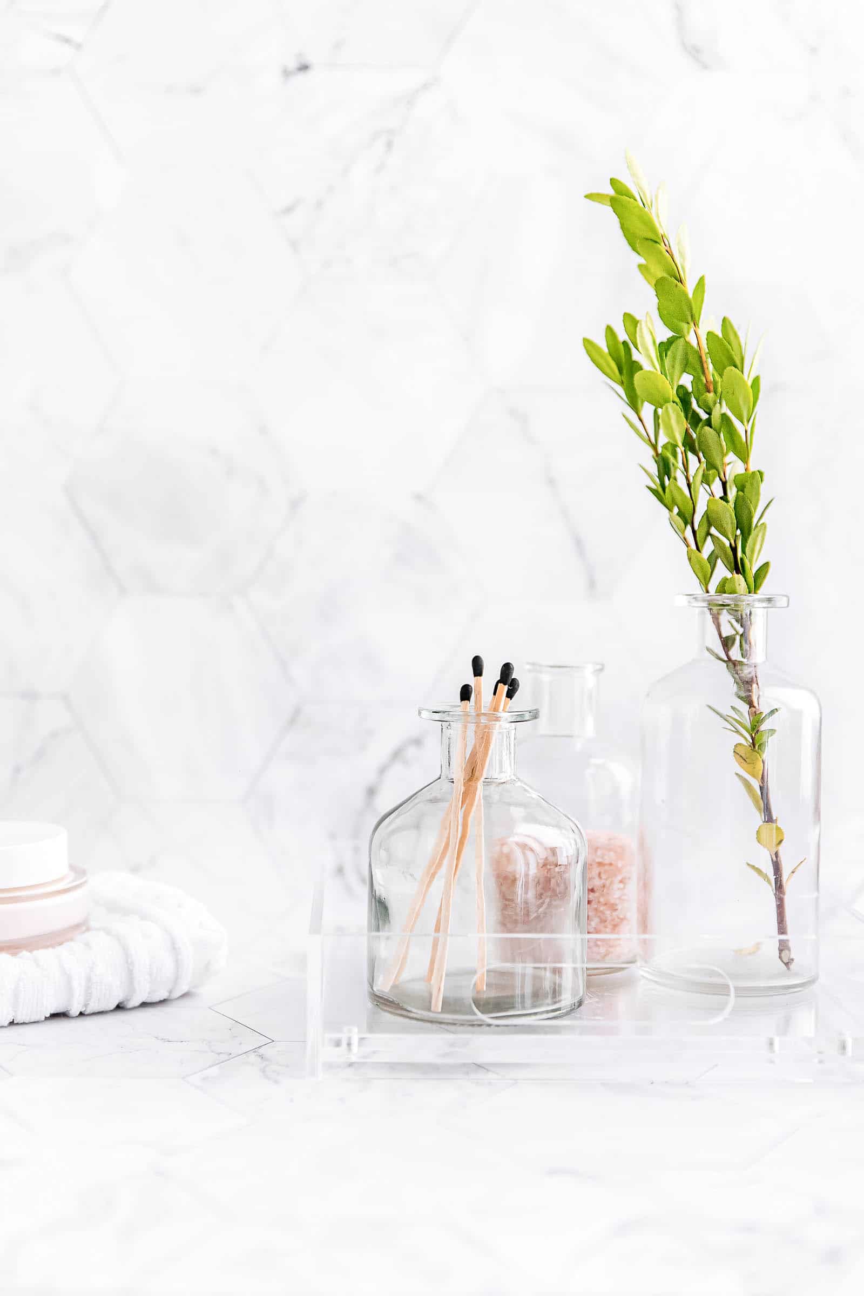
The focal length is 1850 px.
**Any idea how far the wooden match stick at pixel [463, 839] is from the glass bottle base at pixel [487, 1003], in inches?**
Approx. 2.3 inches.

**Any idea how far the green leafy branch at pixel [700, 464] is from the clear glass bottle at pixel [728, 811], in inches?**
Approx. 5.0 inches.

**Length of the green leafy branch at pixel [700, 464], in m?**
Approx. 0.300 meters.

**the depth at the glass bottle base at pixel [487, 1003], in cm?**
Approx. 64.5 centimeters.

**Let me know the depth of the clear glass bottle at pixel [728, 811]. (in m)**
Approx. 0.678 meters.

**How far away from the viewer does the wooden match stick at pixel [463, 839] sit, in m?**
Approx. 0.653 meters.

